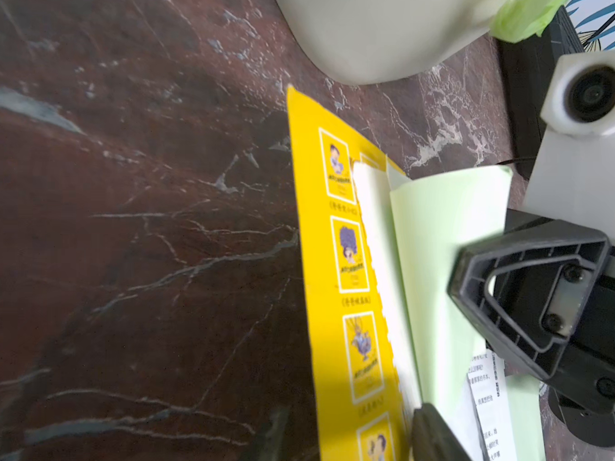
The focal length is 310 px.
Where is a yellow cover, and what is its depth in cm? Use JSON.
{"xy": [359, 404], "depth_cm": 8.1}
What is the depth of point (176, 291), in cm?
12.8
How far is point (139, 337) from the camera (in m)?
0.117
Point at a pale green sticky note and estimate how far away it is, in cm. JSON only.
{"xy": [447, 207], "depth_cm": 10.2}
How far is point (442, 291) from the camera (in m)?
0.103
